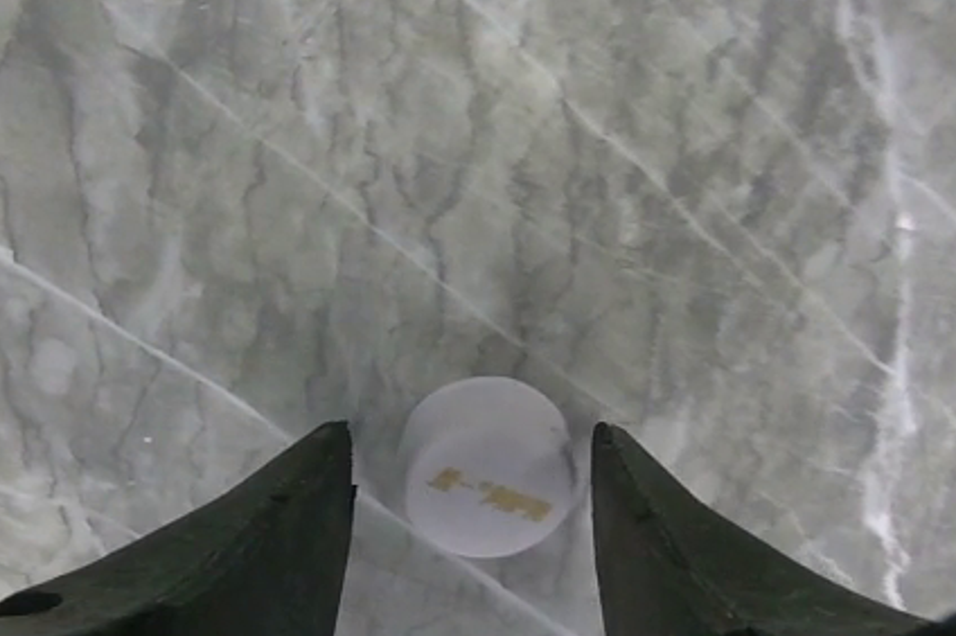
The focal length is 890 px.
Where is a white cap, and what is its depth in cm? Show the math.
Pixel: (490, 486)
Edges: (490, 377), (490, 555)
Size in the image = 555 - 377 = 178 px
True size ≈ 3.1 cm
Distance from the camera = focal length × true size / size in the image = 890 × 3.1 / 178 = 15.5 cm
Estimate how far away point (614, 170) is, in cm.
13.7
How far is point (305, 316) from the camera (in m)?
0.143
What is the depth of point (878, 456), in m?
0.165
